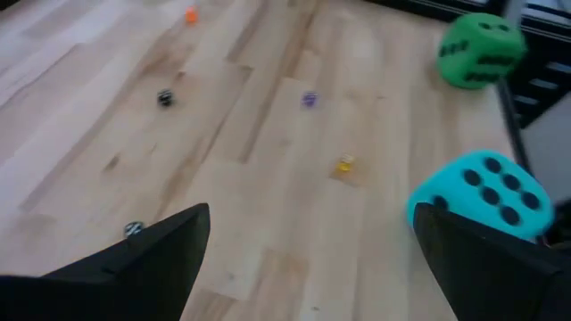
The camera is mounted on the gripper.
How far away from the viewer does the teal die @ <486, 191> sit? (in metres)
0.230m
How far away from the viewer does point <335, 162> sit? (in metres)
0.327m
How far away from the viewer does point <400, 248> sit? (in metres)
0.278m
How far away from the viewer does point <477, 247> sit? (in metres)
0.076m
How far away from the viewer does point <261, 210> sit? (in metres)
0.281m
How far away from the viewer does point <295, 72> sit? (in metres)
0.408m
